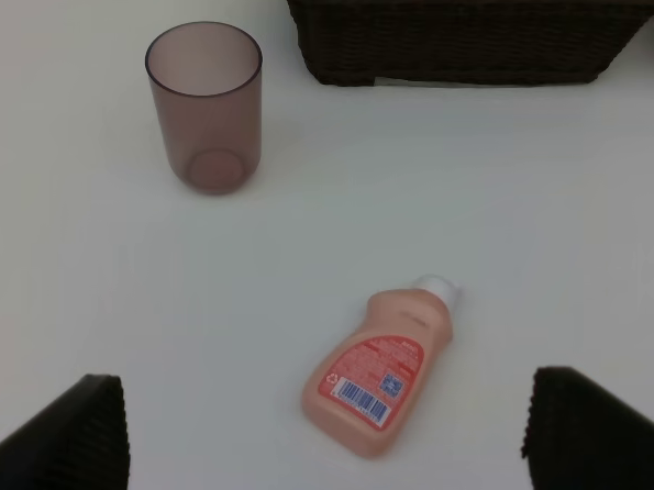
Ignoring left and right, is the pink bottle up or down from the dark basket near (530,23) in the picture?
(1) up (2) down
(2)
The mauve cup remains still. In the picture, must the pink bottle travel down or up to get to it?
(1) down (2) up
(2)
To back off from the mauve cup, should the gripper slide right or left?
(1) left (2) right
(2)
